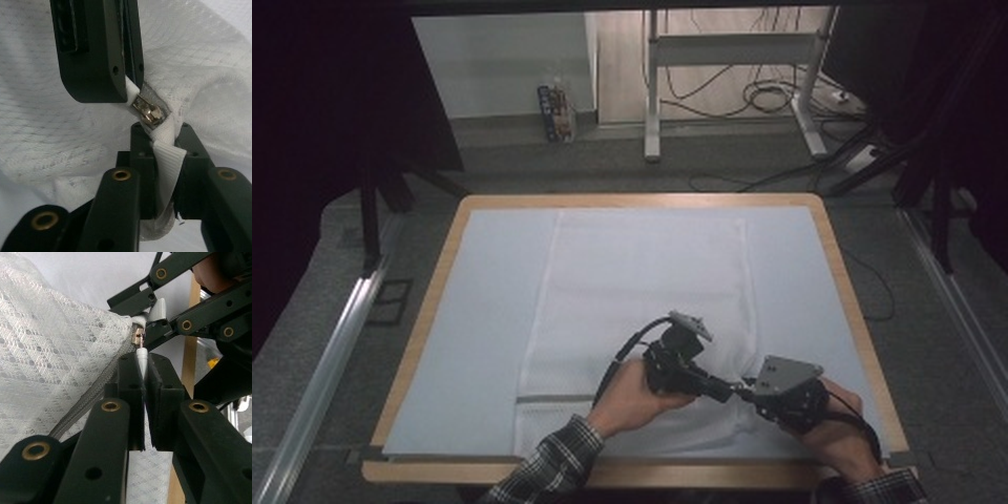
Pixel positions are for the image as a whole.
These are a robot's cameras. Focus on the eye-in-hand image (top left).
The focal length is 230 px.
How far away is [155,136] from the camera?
8.4 cm

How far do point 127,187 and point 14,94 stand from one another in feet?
0.353

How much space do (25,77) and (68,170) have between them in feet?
0.243

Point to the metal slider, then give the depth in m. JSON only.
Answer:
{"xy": [151, 111], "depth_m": 0.086}

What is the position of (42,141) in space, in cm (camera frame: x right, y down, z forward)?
(-4.3, 0.8, 12.2)

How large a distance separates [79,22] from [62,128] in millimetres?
66

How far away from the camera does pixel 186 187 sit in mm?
70

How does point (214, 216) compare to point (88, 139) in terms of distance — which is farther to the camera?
point (88, 139)

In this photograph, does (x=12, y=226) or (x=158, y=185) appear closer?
(x=158, y=185)

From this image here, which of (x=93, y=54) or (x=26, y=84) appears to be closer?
(x=93, y=54)

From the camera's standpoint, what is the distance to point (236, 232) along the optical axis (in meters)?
0.047

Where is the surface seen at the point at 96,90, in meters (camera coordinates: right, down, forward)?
(-0.011, -0.013, 0.082)

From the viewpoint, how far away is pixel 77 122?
0.129m

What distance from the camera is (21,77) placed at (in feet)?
0.489

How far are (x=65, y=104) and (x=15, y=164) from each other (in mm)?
41

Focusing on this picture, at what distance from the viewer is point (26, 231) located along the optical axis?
2.03 inches

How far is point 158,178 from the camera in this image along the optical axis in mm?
77

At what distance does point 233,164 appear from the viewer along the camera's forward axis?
0.486 ft
